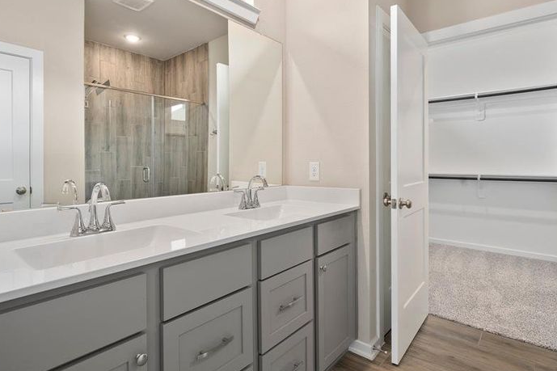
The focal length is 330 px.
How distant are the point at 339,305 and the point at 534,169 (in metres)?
3.26

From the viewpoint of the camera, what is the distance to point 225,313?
1.20 m

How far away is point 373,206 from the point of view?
206 cm

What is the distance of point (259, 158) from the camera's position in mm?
2169

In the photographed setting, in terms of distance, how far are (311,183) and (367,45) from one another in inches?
36.7

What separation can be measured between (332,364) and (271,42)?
2.04 m

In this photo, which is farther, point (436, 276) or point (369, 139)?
point (436, 276)

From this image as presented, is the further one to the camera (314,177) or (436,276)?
(436,276)

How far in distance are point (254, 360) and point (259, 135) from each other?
1.33 metres

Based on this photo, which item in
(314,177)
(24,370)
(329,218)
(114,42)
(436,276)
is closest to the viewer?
(24,370)

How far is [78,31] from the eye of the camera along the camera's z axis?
49.9 inches

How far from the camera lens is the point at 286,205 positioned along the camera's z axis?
2.11m

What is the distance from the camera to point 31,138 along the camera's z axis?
115cm

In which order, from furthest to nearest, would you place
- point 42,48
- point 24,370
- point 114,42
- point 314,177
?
point 314,177
point 114,42
point 42,48
point 24,370

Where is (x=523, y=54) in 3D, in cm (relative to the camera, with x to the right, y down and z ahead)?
(274, -148, 375)

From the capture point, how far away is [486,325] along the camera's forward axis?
2399 mm

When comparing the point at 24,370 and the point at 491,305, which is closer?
the point at 24,370

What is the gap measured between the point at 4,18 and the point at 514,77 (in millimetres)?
4607

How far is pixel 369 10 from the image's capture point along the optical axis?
1.93 meters

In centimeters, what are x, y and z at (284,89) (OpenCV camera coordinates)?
(4, -70, 235)

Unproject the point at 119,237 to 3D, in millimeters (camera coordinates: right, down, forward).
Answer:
(-621, 199, 1249)

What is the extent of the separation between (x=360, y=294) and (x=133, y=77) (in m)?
1.76

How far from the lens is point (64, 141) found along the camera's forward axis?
48.9 inches
